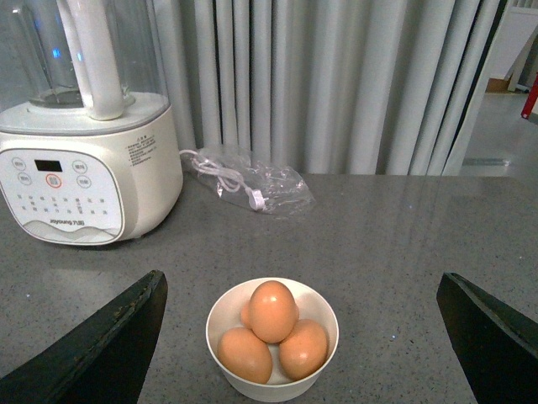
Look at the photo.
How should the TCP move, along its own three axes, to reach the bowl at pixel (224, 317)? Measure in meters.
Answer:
Left 0.052 m, down 0.185 m and forward 0.149 m.
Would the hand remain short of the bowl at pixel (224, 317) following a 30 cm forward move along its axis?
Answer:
No.
